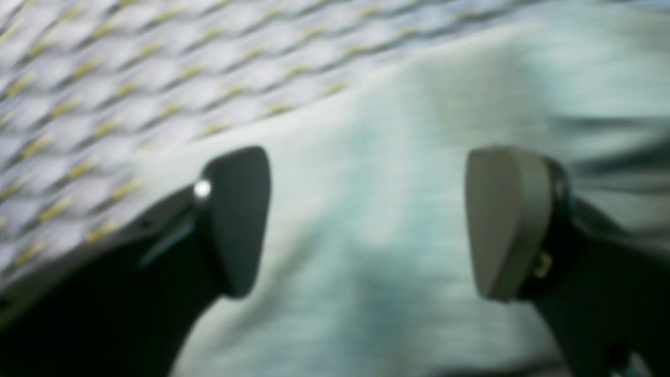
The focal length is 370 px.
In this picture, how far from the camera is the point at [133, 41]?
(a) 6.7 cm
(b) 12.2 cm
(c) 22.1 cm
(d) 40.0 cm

(c)

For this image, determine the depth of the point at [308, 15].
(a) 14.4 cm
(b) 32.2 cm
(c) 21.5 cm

(c)

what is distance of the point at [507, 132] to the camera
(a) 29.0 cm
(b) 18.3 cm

(b)

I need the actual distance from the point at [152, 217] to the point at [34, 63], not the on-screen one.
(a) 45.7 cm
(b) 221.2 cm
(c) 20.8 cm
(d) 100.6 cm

(c)

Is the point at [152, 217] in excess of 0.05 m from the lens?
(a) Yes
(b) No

(a)

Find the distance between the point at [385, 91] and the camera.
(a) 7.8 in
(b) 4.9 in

(a)

